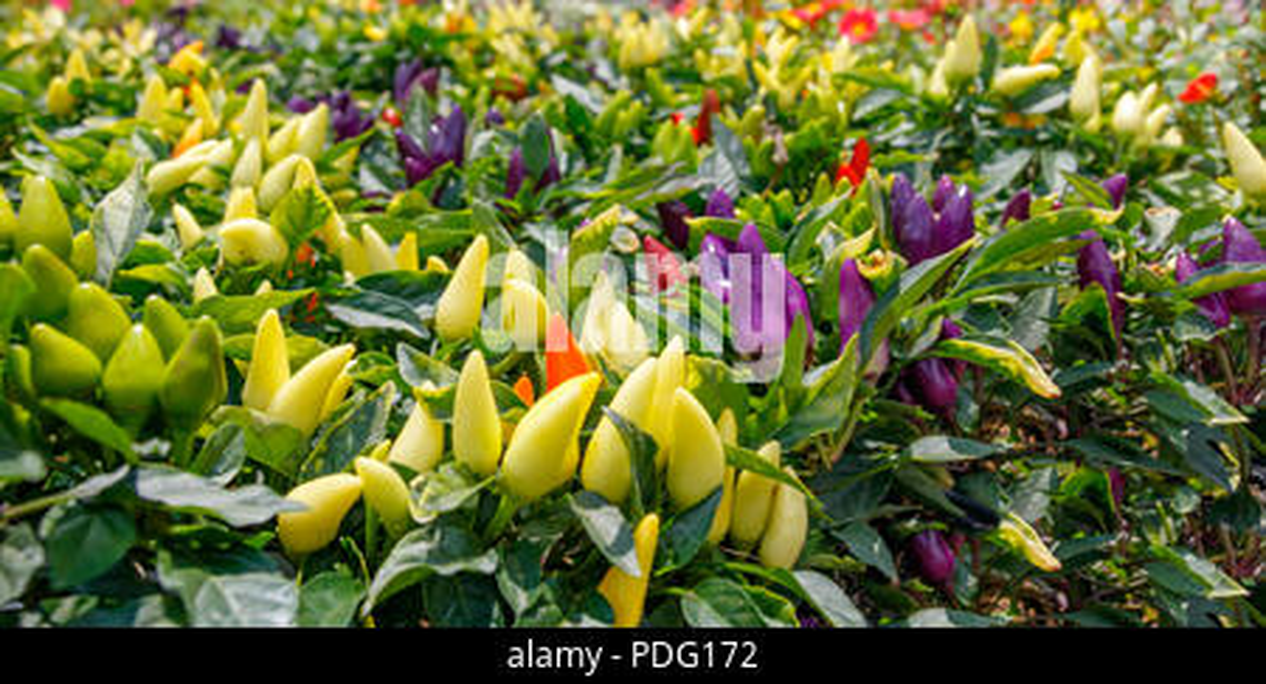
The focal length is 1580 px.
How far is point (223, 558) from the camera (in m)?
0.441
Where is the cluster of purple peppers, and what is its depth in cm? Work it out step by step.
Position in the image: (746, 280)
Opposite edges: (682, 204), (808, 347)
Size in the image = √((808 − 682)² + (347 − 204)²) = 191 px
Physical size ≈ 6.3 cm
Distance = focal length × physical size / size in the image = 1580 × 6.3 / 191 = 52.1 cm
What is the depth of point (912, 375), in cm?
54.1
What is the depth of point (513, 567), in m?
0.459
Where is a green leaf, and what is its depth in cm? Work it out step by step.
Position in the image: (209, 496)
Opposite edges: (136, 479), (302, 508)
Size in the image = √((302 − 136)² + (508 − 479)²) = 169 px
Physical size ≈ 4.6 cm
Distance = focal length × physical size / size in the image = 1580 × 4.6 / 169 = 43.0 cm
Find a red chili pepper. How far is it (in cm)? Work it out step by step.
Position in the image: (561, 353)
Opposite edges: (558, 313), (564, 381)
Size in the image = √((564 − 558)² + (381 − 313)²) = 68 px
Physical size ≈ 2.1 cm
Distance = focal length × physical size / size in the image = 1580 × 2.1 / 68 = 48.8 cm
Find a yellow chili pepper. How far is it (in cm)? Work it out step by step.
Position in the image: (611, 443)
Opposite edges: (597, 491), (648, 358)
Size in the image = √((648 − 597)² + (491 − 358)²) = 142 px
Physical size ≈ 4.2 cm
Distance = focal length × physical size / size in the image = 1580 × 4.2 / 142 = 46.7 cm
